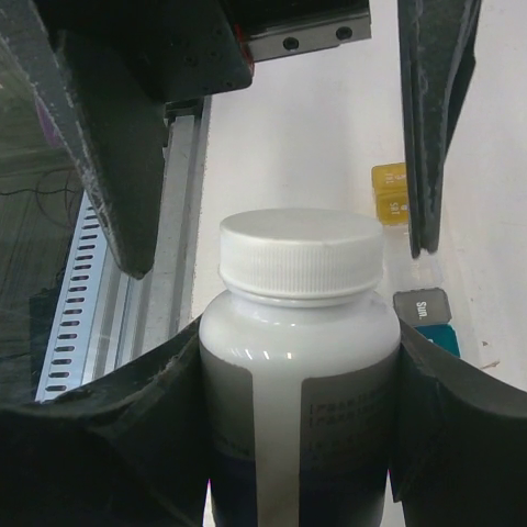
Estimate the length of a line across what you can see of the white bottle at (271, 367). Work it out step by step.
Actual size ≈ 4.6 cm
Edge pixels: (203, 367), (394, 367)
Apparent size = 394 − 203 = 191 px
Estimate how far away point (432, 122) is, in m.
0.107
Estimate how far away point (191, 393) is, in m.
0.098
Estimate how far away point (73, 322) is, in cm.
37.3
